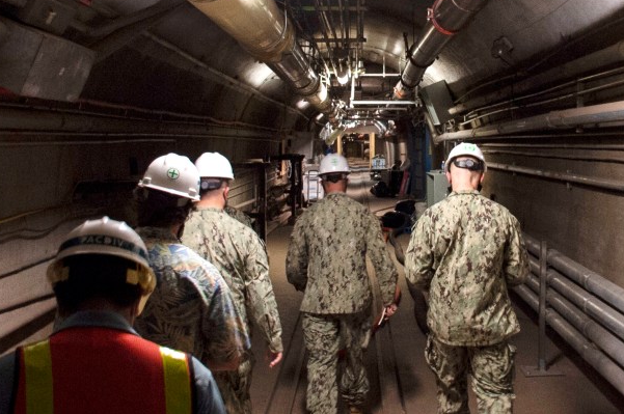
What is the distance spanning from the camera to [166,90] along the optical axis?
6411mm

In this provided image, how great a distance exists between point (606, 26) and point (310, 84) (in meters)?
4.70

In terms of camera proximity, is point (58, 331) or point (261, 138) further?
point (261, 138)

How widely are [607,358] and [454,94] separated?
6.81 meters

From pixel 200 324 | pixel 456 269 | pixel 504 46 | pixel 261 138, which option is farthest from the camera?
pixel 261 138

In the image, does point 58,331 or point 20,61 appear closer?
point 58,331

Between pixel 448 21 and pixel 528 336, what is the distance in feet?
10.3

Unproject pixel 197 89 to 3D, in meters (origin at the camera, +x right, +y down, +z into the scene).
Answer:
(-1.47, -1.51, 7.49)

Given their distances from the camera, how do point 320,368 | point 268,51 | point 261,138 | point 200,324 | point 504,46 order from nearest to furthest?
point 200,324 < point 320,368 < point 268,51 < point 504,46 < point 261,138

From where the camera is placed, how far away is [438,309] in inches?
123

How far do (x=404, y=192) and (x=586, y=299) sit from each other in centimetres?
1462

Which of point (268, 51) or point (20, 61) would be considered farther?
point (268, 51)

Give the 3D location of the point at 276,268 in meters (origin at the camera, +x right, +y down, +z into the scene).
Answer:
(-0.56, 0.98, 9.09)

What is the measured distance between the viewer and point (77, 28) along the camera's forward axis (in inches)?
150

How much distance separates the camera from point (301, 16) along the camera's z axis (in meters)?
8.15

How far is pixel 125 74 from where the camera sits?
5121 millimetres

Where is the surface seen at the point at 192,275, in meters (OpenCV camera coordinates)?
(-0.50, 0.29, 2.42)

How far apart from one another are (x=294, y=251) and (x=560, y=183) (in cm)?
298

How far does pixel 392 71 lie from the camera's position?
607 inches

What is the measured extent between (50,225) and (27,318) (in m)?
0.78

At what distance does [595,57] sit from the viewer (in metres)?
4.15

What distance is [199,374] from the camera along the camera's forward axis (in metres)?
1.26

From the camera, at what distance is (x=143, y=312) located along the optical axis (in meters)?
2.51
